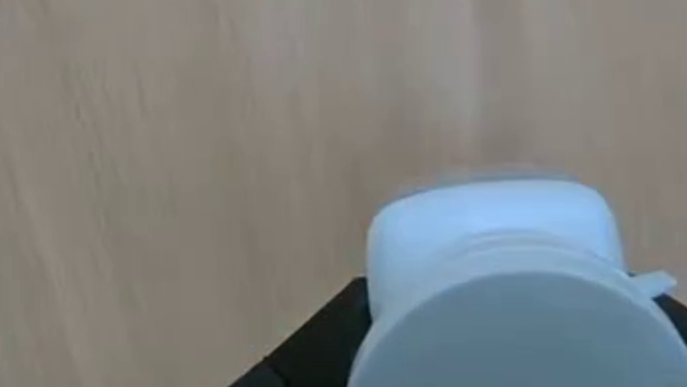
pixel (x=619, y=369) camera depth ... 6.1 cm
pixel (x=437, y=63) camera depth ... 15.7 cm
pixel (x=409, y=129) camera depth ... 15.8 cm
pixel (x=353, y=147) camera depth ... 15.9 cm
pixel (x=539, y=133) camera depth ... 15.7 cm
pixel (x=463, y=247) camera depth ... 8.2 cm
